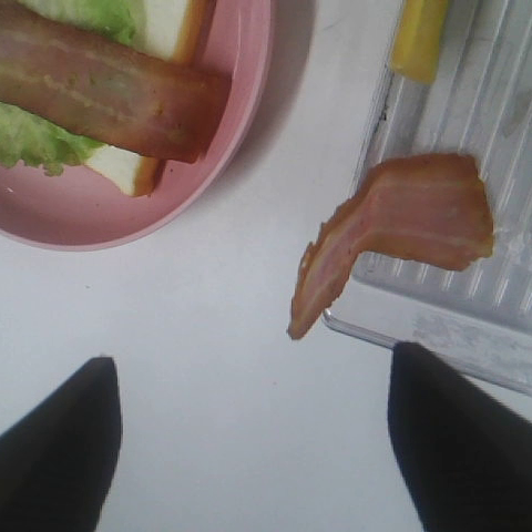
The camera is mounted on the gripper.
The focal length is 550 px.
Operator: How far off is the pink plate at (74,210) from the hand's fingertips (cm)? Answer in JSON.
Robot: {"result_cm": 19.4}
